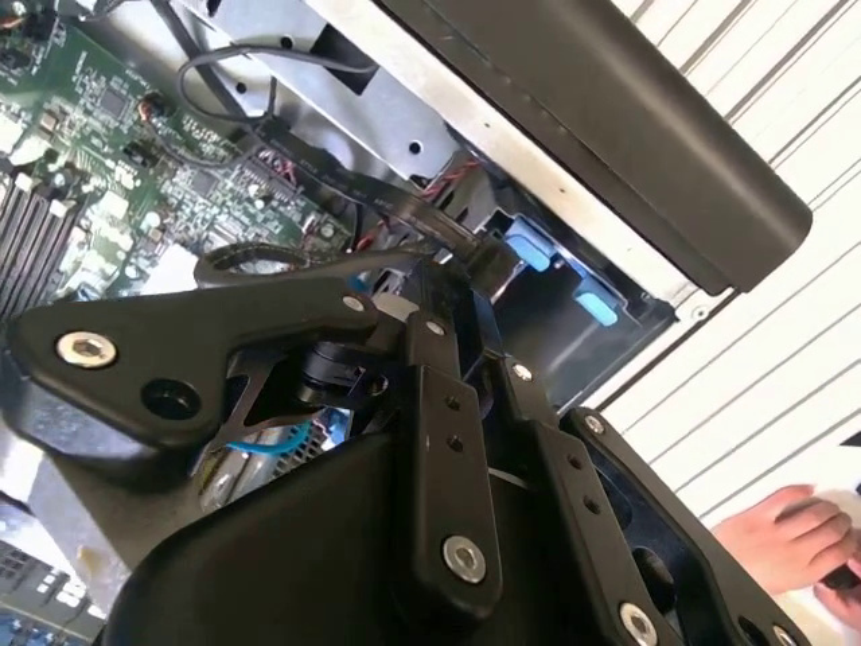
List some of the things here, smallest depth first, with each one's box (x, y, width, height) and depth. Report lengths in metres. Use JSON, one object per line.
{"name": "black cable", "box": [175, 44, 202, 81], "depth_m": 0.202}
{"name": "black cable", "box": [151, 0, 94, 114], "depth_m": 0.289}
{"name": "green circuit board", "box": [0, 20, 350, 277], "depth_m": 0.289}
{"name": "black cable", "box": [144, 117, 114, 54], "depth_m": 0.292}
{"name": "black cable", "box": [347, 203, 18, 49], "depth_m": 0.308}

